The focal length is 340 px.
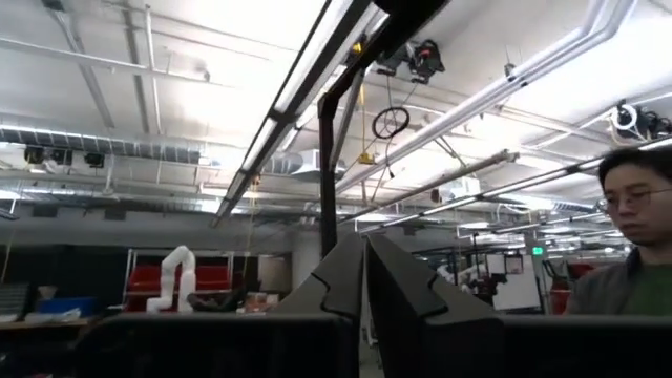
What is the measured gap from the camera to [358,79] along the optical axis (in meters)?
0.90

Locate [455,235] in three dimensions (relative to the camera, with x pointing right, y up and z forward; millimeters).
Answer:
(1782, -659, 5177)

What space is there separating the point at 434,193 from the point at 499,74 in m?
2.26

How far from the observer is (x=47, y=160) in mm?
3749

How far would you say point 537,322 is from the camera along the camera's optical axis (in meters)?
0.04

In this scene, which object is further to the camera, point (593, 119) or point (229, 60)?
point (593, 119)

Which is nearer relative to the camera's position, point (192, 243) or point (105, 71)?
point (105, 71)

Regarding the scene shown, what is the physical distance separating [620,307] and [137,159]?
4.37 m

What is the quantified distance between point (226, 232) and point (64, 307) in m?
1.88

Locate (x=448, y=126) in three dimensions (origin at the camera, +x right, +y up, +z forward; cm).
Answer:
(110.4, 65.7, 338.8)

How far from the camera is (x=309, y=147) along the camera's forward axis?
4345 mm

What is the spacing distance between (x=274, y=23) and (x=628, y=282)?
237.7 cm

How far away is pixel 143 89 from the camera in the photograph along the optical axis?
3.03m

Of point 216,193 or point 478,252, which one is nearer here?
point 216,193

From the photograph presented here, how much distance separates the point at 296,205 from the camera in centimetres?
498.8

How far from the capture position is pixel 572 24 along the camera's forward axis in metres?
2.38

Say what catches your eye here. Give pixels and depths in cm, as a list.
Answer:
- person (653, 284): 74.6 cm

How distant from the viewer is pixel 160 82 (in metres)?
2.94
